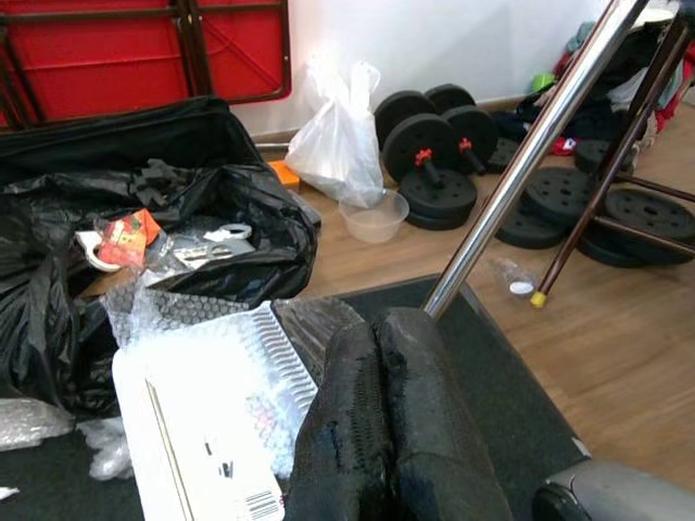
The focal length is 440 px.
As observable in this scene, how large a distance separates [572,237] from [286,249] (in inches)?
24.93

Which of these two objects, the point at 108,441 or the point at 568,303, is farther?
the point at 568,303

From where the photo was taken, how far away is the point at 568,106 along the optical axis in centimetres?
35.6

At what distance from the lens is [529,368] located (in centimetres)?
85.1

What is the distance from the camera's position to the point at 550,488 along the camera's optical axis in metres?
0.438

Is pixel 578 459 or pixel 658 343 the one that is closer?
pixel 578 459

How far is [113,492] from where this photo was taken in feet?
2.073

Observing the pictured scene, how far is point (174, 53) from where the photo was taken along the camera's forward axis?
1.038 meters

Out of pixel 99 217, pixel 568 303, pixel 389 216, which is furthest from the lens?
pixel 389 216

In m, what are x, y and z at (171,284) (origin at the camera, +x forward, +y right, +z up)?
(0.674, -0.277, -0.036)

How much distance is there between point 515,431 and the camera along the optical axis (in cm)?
76.1

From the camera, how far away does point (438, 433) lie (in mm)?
61

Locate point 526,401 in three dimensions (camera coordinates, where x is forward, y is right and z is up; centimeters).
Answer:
(80.2, 31.6, -25.4)

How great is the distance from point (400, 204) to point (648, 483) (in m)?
0.829

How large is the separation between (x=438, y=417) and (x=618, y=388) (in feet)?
3.087

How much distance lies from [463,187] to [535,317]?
39.8 centimetres

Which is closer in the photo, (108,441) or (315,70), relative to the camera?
(108,441)

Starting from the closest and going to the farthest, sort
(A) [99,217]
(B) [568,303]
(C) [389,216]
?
1. (A) [99,217]
2. (B) [568,303]
3. (C) [389,216]

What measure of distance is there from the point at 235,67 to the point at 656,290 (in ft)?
3.758

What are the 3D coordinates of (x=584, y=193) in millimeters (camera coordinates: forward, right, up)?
(1170, 617, 180)

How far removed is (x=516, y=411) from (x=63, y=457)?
73.9cm

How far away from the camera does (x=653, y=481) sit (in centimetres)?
39.0

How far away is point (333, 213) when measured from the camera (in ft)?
3.833
